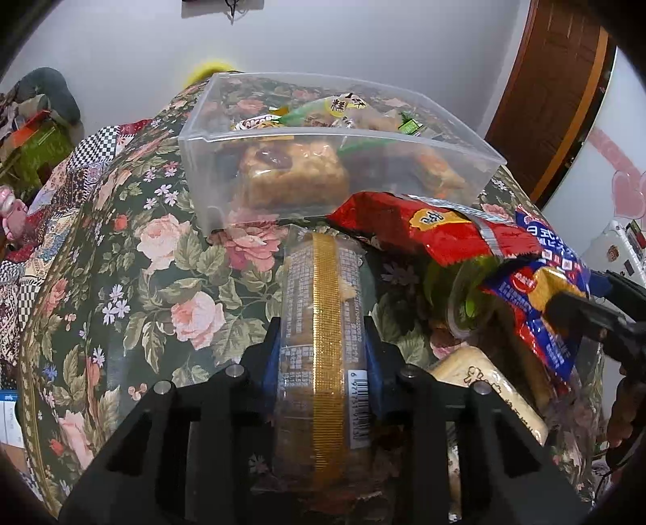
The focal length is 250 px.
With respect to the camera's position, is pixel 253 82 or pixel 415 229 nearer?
pixel 415 229

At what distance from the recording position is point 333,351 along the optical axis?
88mm

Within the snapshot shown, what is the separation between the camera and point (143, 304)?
12.2cm

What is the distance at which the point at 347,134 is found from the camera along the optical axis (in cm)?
12.3

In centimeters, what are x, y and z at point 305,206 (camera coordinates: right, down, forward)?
(-1.3, -3.7, 16.7)

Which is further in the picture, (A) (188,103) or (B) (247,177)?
(A) (188,103)

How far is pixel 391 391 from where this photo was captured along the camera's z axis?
0.231 ft

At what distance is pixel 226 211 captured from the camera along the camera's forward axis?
15.0 centimetres

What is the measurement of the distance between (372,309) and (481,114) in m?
2.333

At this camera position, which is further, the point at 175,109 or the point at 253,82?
the point at 175,109

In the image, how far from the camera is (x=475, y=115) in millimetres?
1555

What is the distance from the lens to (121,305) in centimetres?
11.7

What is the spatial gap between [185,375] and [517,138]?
225.3cm

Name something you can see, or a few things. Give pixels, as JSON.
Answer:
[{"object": "brown wooden door", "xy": [561, 93]}]

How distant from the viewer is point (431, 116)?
243mm

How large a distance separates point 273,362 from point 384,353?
4.2 cm

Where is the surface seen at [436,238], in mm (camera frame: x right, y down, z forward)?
(40, -8, 82)
